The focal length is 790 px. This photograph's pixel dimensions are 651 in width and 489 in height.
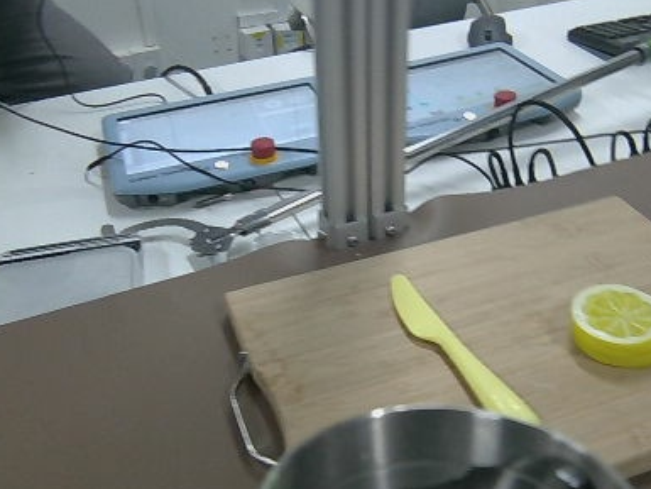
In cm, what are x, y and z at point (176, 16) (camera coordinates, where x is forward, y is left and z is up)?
(241.7, 44.3, 68.1)

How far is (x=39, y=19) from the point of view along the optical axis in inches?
51.92

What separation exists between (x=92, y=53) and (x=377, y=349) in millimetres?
980

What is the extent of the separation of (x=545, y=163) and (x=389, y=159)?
0.326 meters

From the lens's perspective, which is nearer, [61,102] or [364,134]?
[364,134]

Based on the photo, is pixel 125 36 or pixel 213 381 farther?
pixel 125 36

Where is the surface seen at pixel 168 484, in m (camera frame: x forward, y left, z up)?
(0.440, 0.088, -0.135)

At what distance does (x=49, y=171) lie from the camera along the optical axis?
0.993 m

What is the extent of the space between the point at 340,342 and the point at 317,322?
0.026 metres

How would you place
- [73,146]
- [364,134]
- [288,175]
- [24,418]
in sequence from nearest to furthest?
1. [24,418]
2. [364,134]
3. [288,175]
4. [73,146]

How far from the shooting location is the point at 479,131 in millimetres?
894

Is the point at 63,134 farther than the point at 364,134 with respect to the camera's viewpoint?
Yes

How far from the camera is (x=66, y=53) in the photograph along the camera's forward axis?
1.285 metres

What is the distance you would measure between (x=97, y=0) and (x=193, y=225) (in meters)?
1.692

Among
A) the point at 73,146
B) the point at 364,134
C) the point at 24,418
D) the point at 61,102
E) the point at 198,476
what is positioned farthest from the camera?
the point at 61,102

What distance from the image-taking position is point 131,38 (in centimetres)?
239.9

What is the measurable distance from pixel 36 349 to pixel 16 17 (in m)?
0.931

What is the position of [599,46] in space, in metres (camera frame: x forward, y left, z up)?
(1.209, -0.421, 0.304)

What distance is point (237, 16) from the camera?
248.5cm

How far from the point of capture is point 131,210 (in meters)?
0.899

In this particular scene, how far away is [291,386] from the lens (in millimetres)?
475

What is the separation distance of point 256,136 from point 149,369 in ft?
1.618

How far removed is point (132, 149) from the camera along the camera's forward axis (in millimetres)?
956
